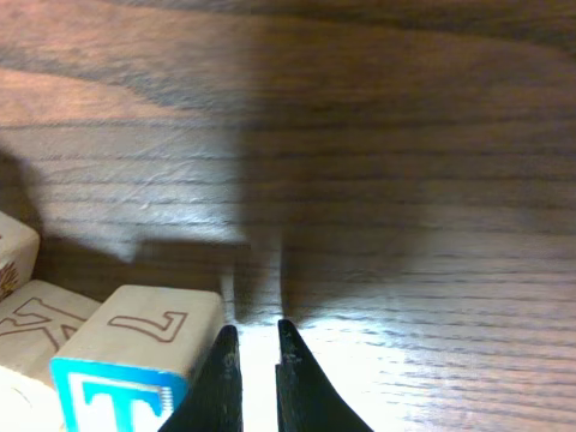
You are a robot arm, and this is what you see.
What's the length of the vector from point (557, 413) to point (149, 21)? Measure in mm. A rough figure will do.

133

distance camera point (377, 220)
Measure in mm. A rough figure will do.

91

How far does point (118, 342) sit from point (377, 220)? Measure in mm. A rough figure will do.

63

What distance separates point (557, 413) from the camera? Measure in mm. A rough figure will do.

103

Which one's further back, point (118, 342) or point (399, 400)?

point (399, 400)

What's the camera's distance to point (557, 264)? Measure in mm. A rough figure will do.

90

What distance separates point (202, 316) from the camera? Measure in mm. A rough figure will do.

91

